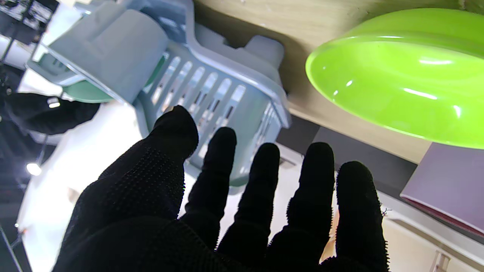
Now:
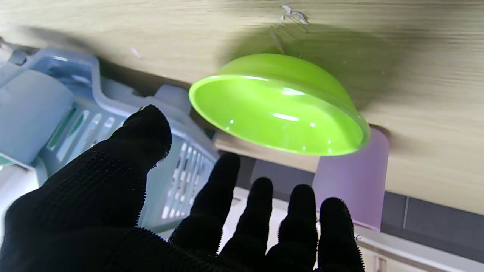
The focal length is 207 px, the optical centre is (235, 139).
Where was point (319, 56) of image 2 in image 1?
out of view
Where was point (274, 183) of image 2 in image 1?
[336, 155]
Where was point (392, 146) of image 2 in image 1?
out of view
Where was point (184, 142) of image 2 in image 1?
[269, 103]
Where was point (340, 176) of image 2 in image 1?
[460, 171]
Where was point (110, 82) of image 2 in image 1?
[202, 28]
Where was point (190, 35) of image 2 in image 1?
out of view
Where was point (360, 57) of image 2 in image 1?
out of view
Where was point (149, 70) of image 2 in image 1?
[246, 17]
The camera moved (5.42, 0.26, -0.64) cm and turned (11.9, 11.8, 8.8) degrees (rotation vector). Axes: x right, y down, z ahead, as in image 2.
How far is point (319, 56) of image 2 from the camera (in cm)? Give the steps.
In image 1: out of view, so can't triangulate
Depth ~ 15.3 cm
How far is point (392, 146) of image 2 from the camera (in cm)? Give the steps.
In image 1: out of view, so can't triangulate
Depth ~ 25.0 cm
